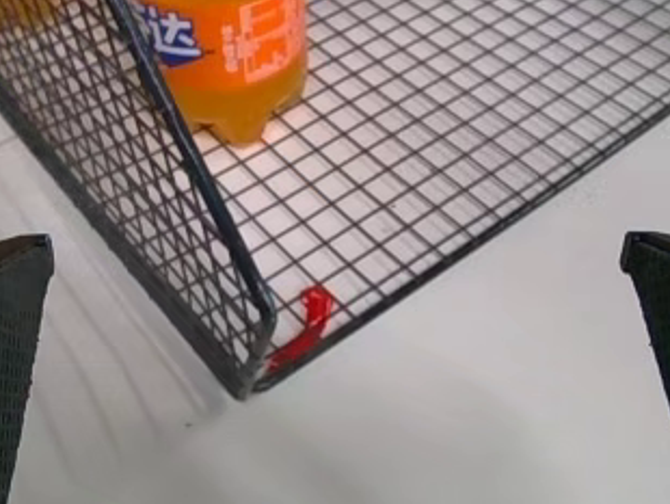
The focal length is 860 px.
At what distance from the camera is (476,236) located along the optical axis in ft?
0.917

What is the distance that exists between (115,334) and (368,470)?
8.7 centimetres

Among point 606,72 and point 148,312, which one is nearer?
point 148,312

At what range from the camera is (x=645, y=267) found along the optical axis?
10.4cm

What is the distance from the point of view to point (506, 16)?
13.88 inches

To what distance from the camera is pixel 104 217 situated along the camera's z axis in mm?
288

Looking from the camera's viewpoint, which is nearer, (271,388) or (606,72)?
(271,388)

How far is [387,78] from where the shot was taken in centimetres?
33.0

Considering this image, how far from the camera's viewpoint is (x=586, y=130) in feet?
1.016

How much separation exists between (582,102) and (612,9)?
0.203 ft

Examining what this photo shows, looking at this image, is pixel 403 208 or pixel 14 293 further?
pixel 403 208

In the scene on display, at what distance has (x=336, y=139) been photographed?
1.019 feet

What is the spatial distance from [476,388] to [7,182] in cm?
17.9

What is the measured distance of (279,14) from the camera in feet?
0.873

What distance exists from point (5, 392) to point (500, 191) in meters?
0.228

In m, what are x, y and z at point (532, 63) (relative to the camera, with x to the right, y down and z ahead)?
(0.076, -0.073, 0.334)

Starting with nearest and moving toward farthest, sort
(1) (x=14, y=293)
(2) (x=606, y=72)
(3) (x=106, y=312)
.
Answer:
(1) (x=14, y=293)
(3) (x=106, y=312)
(2) (x=606, y=72)

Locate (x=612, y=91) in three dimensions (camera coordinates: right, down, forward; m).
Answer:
(0.103, -0.060, 0.322)

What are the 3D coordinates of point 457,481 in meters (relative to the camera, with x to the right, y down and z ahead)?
(0.031, 0.059, 0.231)

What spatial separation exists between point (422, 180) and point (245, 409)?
102mm

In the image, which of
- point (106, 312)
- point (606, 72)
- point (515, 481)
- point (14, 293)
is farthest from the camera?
point (606, 72)

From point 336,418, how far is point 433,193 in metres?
0.089

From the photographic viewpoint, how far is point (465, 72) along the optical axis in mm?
331
